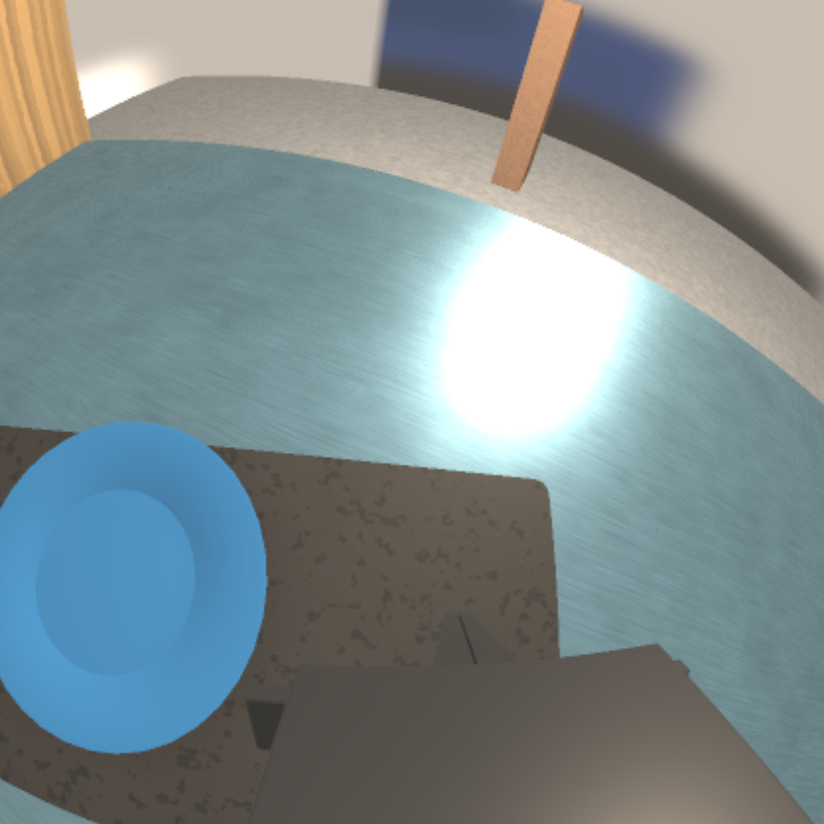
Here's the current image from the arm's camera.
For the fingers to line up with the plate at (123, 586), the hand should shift 0.167 m left.
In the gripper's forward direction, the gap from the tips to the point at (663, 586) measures 0.110 m.
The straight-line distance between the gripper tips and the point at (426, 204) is 0.436 m.
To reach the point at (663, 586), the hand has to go right.
